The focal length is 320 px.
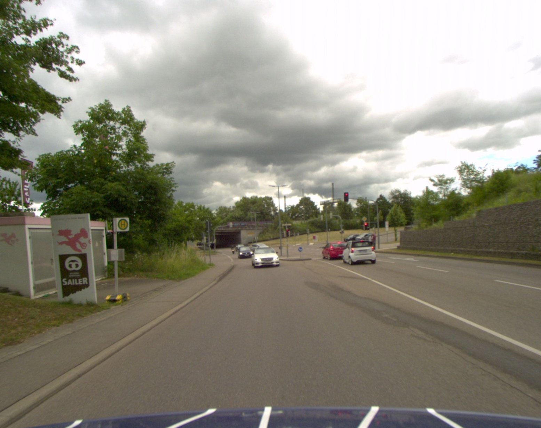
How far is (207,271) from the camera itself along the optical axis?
20.5m

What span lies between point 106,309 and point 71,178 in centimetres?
991

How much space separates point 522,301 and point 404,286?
363 cm

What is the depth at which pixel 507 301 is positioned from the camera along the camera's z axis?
7743 millimetres

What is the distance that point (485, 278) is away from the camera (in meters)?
11.6

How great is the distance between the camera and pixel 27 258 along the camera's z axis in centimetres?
987

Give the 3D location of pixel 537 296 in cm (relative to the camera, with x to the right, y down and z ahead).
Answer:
(700, 217, 814)

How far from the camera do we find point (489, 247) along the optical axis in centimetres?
1816

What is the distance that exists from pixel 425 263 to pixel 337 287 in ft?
30.6

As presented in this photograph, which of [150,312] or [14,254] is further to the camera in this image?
[14,254]

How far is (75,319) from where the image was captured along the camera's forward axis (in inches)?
286

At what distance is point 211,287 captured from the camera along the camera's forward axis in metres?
13.0

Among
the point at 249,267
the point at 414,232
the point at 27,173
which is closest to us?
the point at 27,173

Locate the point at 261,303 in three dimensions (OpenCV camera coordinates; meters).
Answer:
(-0.27, 2.62, 8.91)

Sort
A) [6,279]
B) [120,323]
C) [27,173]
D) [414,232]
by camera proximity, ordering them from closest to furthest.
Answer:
[120,323], [27,173], [6,279], [414,232]

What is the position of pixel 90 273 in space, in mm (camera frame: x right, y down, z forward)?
(-4701, 1569, 8110)

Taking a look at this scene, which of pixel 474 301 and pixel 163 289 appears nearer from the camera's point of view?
pixel 474 301

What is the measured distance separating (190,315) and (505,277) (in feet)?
37.7

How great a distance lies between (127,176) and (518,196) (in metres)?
23.2

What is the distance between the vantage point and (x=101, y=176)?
16.8m

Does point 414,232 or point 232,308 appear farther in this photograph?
point 414,232

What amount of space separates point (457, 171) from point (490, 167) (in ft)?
8.59

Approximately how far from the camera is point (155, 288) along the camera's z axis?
12.8 metres
